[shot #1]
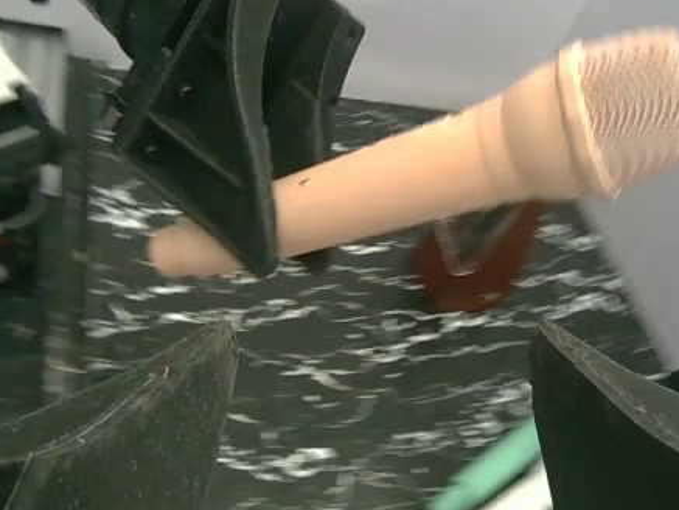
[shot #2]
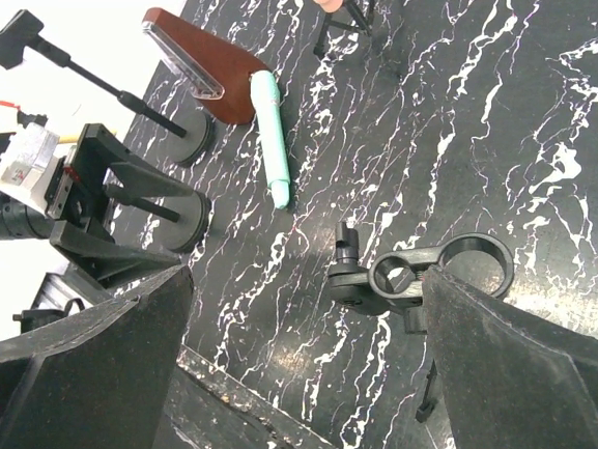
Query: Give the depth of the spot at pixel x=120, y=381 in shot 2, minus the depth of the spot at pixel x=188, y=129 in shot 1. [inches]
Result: -6.1 in
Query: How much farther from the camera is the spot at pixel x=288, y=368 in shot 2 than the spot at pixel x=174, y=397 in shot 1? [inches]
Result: 15.1 in
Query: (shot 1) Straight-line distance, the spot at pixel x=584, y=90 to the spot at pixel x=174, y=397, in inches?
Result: 5.2 in
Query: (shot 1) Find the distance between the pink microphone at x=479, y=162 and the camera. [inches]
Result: 7.5 in
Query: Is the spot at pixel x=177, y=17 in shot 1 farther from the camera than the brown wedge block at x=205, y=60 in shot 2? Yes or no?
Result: No
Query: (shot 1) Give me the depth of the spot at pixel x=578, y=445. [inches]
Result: 4.3 in
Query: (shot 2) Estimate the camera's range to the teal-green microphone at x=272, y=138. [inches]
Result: 23.2 in
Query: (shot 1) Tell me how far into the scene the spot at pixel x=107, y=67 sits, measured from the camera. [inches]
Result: 31.7 in
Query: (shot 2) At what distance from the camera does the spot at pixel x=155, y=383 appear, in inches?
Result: 4.6 in
